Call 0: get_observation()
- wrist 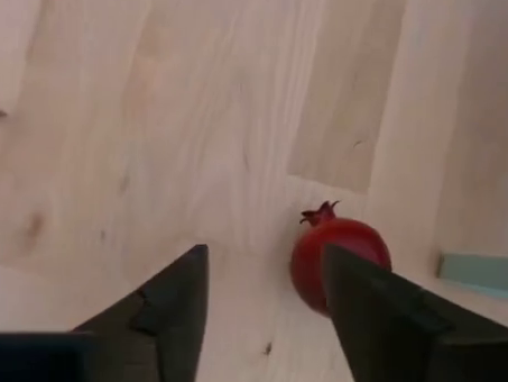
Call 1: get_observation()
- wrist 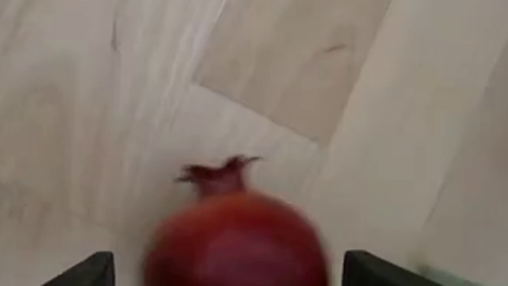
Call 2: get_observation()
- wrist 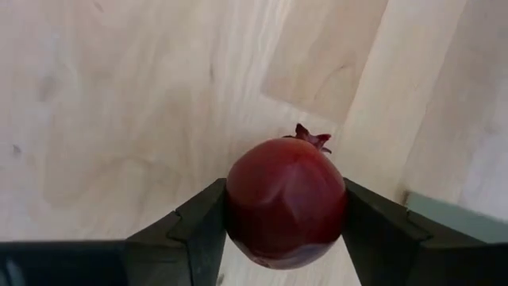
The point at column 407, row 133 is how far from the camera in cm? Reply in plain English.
The point at column 407, row 133 sits 15 cm from the camera.

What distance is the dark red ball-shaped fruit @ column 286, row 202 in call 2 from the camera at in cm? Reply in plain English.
The dark red ball-shaped fruit @ column 286, row 202 in call 2 lies at roughly 8 cm from the camera.

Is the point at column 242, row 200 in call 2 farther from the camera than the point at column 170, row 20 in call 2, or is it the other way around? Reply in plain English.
As for the point at column 242, row 200 in call 2 and the point at column 170, row 20 in call 2, the farther away is the point at column 170, row 20 in call 2.

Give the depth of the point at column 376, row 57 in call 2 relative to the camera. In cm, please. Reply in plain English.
Measured from the camera, the point at column 376, row 57 in call 2 is 14 cm away.

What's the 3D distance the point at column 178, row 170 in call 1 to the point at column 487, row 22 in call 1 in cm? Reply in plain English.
Going straight from the point at column 178, row 170 in call 1 to the point at column 487, row 22 in call 1 covers 12 cm.

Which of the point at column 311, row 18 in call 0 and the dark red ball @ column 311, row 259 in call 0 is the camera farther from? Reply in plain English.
Between the point at column 311, row 18 in call 0 and the dark red ball @ column 311, row 259 in call 0, the more distant from the lens is the point at column 311, row 18 in call 0.

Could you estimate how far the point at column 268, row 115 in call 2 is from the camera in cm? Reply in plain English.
Looking through the camera, the point at column 268, row 115 in call 2 is about 13 cm away.

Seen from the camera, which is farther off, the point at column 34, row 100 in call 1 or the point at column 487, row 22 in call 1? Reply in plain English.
Of the two, the point at column 34, row 100 in call 1 and the point at column 487, row 22 in call 1, the farther is the point at column 487, row 22 in call 1.

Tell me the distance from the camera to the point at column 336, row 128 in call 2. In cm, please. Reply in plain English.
Relative to the camera, the point at column 336, row 128 in call 2 sits at a depth of 14 cm.

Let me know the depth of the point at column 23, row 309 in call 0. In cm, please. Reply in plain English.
The camera's distance to the point at column 23, row 309 in call 0 comes out to 17 cm.

